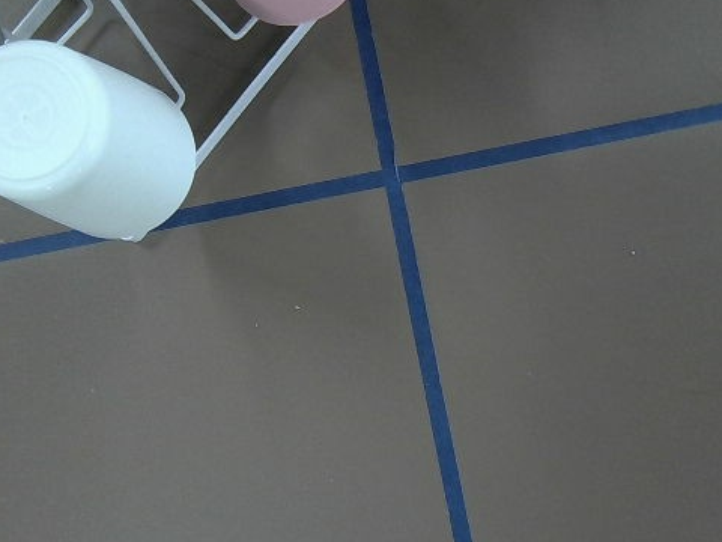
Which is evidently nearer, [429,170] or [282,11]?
[282,11]

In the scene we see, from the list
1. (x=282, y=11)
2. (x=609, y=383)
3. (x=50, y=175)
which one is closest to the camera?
(x=50, y=175)

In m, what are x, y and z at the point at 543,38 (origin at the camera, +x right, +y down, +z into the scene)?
(0.105, -0.134, 0.399)

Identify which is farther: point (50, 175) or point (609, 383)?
point (609, 383)

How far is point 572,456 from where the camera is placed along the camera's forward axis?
1.287ft

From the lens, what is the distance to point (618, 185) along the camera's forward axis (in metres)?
0.40

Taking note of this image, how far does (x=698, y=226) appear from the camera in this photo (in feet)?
1.29

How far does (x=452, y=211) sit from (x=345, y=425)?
0.446ft

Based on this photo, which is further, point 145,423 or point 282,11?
point 145,423

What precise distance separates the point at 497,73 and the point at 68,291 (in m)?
0.28

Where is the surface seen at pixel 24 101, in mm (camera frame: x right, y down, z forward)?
(-119, -60, 248)

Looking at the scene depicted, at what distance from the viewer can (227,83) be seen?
407 mm

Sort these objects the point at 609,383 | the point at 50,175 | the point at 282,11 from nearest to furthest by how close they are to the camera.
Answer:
the point at 50,175, the point at 282,11, the point at 609,383

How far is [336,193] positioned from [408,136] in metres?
0.05

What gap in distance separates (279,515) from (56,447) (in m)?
0.13

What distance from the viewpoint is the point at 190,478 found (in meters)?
0.40

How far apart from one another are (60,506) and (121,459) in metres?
0.04

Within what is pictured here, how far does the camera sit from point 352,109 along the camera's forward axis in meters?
0.40

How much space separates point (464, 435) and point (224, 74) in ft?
0.82

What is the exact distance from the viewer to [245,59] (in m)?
0.41

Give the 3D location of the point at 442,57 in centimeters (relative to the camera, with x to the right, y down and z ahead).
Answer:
(4.7, -12.3, 40.2)

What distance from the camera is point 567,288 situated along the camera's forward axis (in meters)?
0.40

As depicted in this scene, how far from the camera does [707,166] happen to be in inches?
15.46
